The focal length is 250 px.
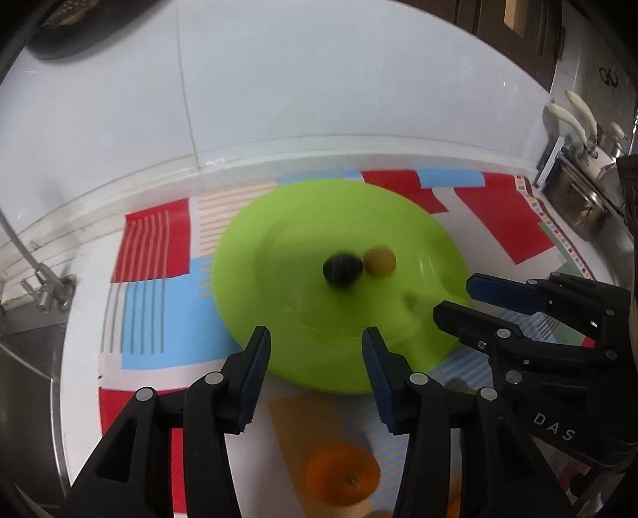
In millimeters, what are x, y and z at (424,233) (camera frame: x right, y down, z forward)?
(108, -37, 225)

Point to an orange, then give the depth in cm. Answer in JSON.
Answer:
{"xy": [342, 474], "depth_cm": 9.1}

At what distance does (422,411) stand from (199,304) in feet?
0.581

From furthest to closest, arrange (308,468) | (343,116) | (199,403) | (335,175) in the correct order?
(335,175) > (343,116) > (308,468) > (199,403)

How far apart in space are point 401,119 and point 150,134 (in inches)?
11.63

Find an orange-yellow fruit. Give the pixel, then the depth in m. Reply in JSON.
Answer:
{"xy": [381, 261], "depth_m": 0.192}

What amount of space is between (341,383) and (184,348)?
4.58 inches

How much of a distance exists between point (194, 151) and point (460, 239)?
1.032ft

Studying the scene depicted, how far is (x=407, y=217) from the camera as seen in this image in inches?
9.32

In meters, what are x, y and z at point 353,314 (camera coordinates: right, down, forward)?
(0.028, 0.034, 0.181)

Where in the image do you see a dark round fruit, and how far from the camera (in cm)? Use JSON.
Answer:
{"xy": [343, 269], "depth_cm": 18.4}

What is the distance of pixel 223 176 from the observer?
24.1 centimetres

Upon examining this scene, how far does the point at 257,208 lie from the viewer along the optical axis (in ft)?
0.743

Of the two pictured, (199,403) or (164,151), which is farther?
(164,151)

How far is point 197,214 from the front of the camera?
234 mm

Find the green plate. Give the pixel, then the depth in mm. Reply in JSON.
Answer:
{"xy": [279, 223], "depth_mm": 226}

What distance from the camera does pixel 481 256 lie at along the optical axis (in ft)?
0.766

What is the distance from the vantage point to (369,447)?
12.4 centimetres

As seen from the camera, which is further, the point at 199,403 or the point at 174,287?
the point at 174,287

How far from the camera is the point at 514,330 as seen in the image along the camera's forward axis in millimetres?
83

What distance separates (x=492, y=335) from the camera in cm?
9.0

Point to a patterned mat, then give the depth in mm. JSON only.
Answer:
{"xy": [156, 287], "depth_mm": 185}
